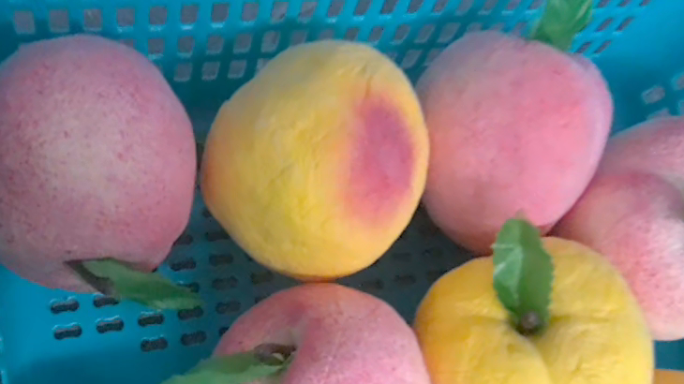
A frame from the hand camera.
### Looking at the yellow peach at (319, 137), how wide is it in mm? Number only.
71

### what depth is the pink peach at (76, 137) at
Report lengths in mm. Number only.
167

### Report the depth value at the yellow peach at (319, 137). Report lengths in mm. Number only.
184

